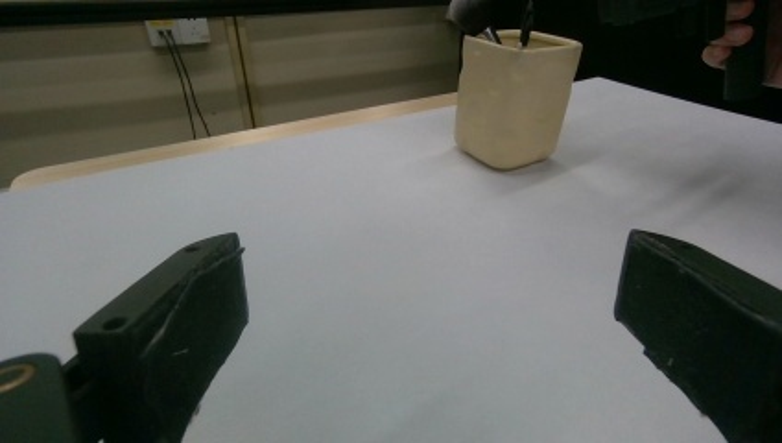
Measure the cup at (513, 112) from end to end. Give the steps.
Actual span ≈ 10.3 cm
Edge pixels: (507, 168), (522, 47)
Apparent span = √((522 - 507)² + (168 - 47)²) = 122 px
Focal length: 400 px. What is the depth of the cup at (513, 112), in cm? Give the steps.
Distance = focal length × actual span / apparent span = 400 × 10.3 / 122 = 33.8 cm
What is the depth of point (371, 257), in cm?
26.9
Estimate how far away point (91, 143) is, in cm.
122.8
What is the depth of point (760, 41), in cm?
30.5
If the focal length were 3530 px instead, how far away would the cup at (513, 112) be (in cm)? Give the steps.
Distance = focal length × actual span / apparent span = 3530 × 10.3 / 122 = 298.0 cm
